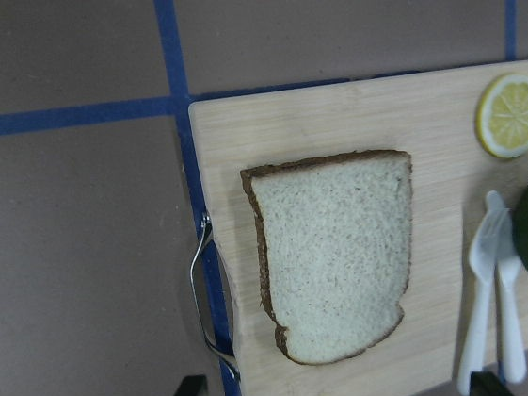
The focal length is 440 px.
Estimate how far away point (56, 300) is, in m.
0.247
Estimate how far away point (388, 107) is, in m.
0.277
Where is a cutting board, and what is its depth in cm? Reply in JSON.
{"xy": [417, 113], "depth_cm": 28.6}
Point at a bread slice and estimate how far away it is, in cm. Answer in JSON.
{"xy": [333, 214], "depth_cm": 26.5}
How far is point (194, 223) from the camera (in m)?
0.264
